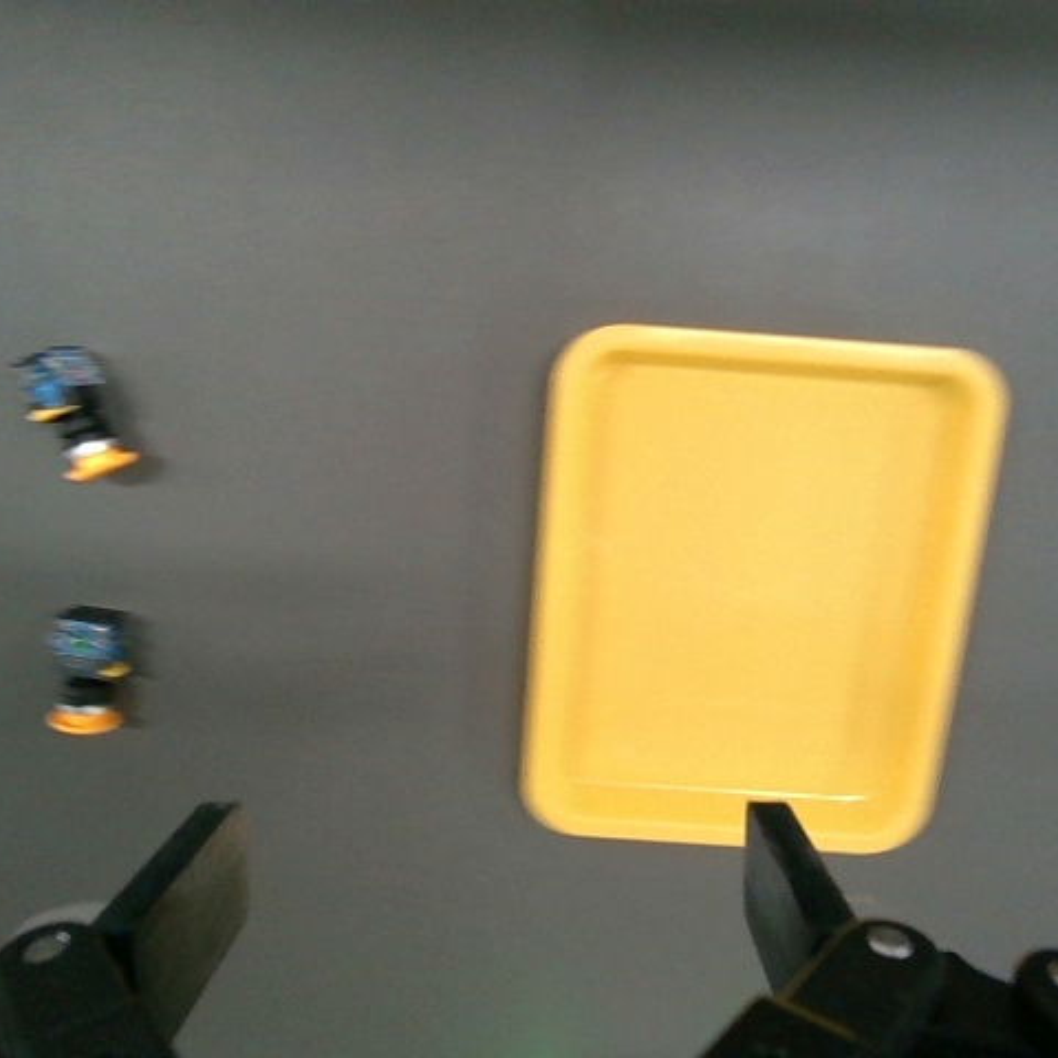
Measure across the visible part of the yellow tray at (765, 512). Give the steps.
True size ≈ 27.0 cm
Edge pixels: (536, 575), (969, 606)
Size in the image = sqrt((969 - 536)^2 + (606 - 575)^2) = 434 px
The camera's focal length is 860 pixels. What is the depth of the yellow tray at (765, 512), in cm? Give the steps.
Distance from the camera = focal length * true size / size in the image = 860 * 27.0 / 434 = 53.5 cm
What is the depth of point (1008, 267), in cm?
50.7
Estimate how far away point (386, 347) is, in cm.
52.5
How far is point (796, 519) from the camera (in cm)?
54.3
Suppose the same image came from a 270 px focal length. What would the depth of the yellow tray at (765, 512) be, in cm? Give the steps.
Distance from the camera = focal length * true size / size in the image = 270 * 27.0 / 434 = 16.8 cm
